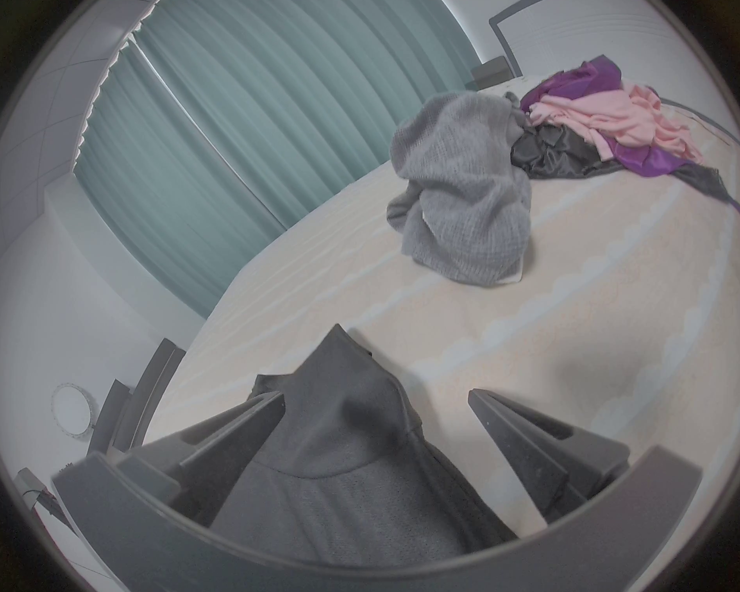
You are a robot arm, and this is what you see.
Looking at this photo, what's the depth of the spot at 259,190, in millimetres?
1220mm
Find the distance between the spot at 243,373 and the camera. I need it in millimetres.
245mm
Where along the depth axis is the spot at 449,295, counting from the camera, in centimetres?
15.1cm
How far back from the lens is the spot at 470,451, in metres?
0.078m
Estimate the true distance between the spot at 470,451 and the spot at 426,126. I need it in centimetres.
25.3cm
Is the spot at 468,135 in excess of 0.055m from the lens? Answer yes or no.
yes
